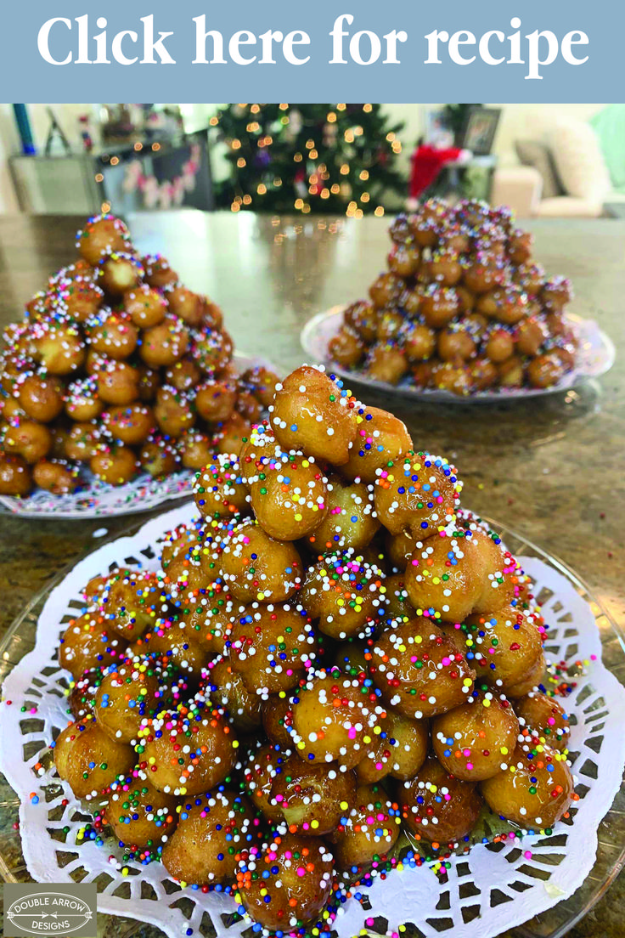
Depth to the point at x=29, y=750, please. approx. 14.4 inches
Depth to the glass plate @ x=581, y=373, please. approx. 22.9 inches
Depth to the pile of fried dough balls @ x=459, y=306, please. approx. 22.3 inches
Depth to the point at x=189, y=669, please. approx. 14.1 inches
Depth to the point at x=260, y=562, please. approx. 13.1 inches
